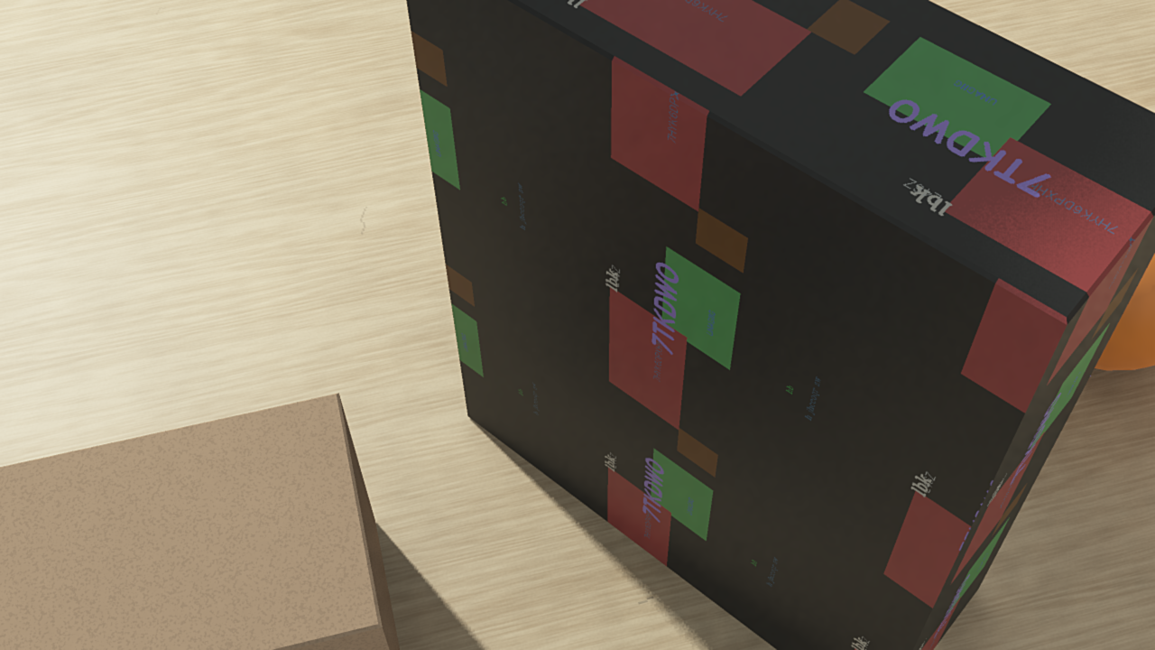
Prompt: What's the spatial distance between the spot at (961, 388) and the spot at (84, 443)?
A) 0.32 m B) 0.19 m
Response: A

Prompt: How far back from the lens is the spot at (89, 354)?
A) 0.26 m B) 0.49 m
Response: B

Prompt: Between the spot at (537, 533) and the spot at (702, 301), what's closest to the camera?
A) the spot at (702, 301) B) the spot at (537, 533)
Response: A

